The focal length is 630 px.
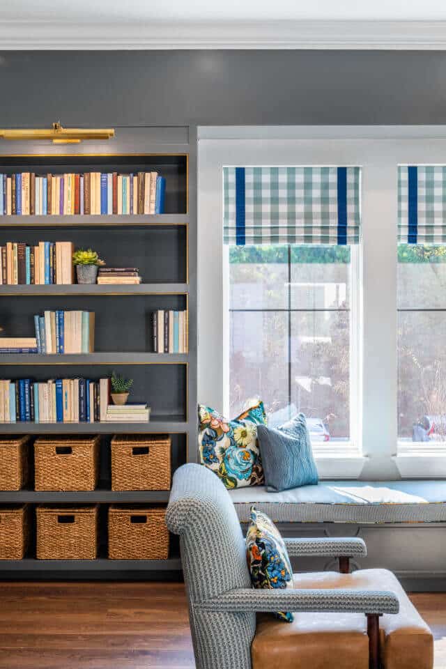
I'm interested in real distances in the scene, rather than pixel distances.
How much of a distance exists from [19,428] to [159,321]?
970mm

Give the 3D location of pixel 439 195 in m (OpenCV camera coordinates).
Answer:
(1.36, -0.87, 3.93)

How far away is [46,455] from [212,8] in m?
2.53

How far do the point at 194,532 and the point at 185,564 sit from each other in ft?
0.41

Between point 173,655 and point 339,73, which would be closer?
point 173,655

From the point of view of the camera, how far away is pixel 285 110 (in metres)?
3.52

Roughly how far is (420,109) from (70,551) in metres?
3.14

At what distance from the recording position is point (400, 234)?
3938 mm

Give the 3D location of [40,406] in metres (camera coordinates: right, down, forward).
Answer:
(-1.02, 0.40, 3.52)

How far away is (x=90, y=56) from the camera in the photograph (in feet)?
11.5

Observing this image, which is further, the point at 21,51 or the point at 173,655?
the point at 21,51

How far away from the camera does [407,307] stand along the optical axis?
398cm

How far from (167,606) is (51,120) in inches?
105

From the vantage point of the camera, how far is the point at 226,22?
11.1 ft

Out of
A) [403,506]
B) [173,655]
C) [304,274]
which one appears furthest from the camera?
[304,274]

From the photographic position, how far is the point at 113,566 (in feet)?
11.2

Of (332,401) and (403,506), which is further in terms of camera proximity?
(332,401)

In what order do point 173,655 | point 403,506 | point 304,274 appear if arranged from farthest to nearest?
point 304,274 → point 403,506 → point 173,655

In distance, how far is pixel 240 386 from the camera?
4.00 metres

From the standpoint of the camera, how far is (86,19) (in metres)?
3.35

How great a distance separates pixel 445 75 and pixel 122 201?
1944mm

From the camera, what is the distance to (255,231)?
3926 millimetres

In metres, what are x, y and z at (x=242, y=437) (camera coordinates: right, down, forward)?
(0.11, 0.59, 3.61)
